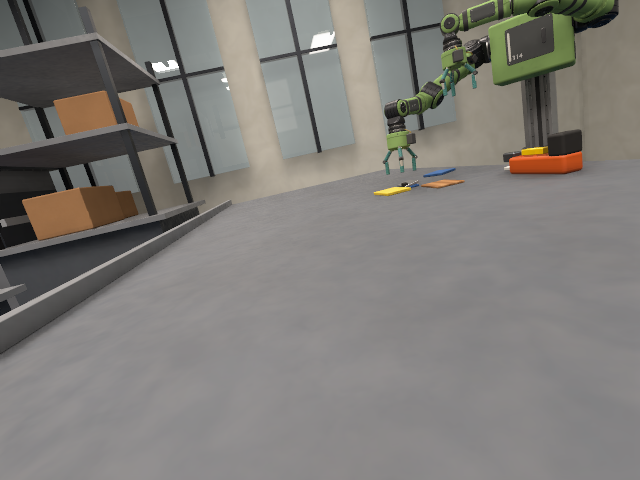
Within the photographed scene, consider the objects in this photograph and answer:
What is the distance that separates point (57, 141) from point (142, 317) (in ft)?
10.258

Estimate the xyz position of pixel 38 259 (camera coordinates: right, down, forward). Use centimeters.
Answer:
(-248.5, 17.2, 290.5)

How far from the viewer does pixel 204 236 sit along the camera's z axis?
1150mm

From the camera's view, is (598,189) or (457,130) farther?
(457,130)

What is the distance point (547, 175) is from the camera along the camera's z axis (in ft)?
2.768

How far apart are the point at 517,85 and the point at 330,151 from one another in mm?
3130

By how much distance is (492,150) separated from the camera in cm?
532.3

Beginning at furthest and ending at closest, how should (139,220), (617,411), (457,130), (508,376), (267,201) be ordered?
(457,130), (139,220), (267,201), (508,376), (617,411)

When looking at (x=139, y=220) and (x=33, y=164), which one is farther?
(x=33, y=164)

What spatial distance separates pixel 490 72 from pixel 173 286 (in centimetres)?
596.2

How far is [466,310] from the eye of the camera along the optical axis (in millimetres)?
294

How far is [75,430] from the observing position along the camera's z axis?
25.0 cm

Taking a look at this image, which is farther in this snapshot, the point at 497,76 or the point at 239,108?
the point at 239,108

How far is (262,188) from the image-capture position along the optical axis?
501.3 cm

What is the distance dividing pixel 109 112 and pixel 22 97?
4.497ft

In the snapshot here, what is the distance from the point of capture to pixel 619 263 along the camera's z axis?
316mm

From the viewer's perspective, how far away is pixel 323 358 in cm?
27.1

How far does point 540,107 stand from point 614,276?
1505 mm

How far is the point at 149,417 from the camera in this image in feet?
0.807

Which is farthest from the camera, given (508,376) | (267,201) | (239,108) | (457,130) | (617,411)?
(457,130)

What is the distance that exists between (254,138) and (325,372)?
4.971 m

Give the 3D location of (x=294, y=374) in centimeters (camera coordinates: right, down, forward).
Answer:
(-2.0, 10.5, 25.8)

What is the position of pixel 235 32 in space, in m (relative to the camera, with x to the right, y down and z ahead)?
(-1.170, -2.872, 4.556)
